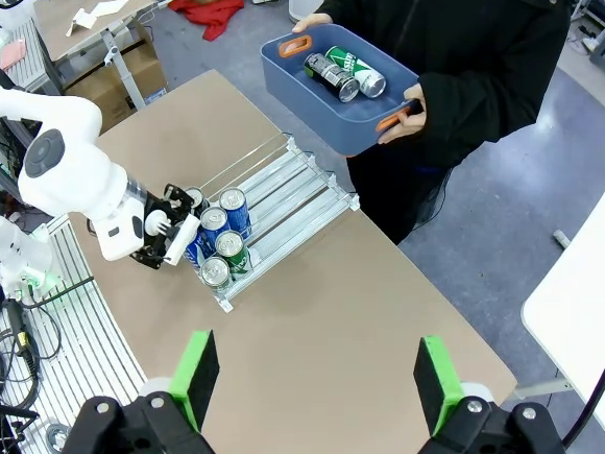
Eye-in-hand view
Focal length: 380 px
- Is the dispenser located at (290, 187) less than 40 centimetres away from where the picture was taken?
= nope
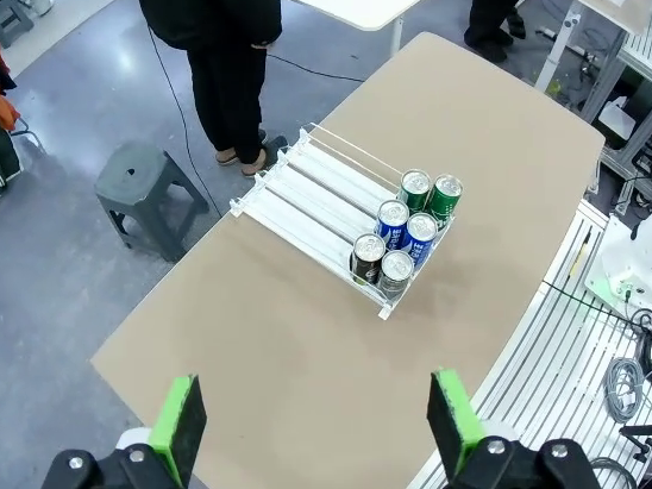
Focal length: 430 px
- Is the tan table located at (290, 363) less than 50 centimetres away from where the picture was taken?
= nope
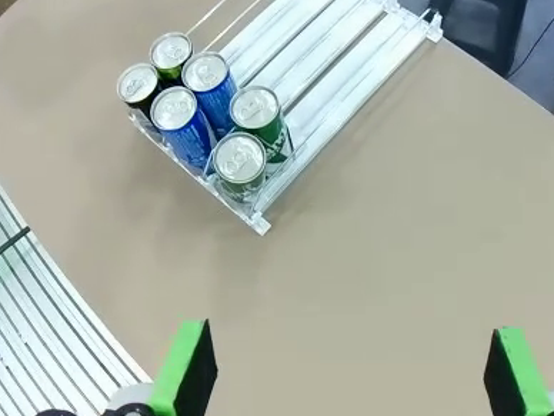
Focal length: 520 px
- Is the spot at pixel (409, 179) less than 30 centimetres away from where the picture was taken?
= nope
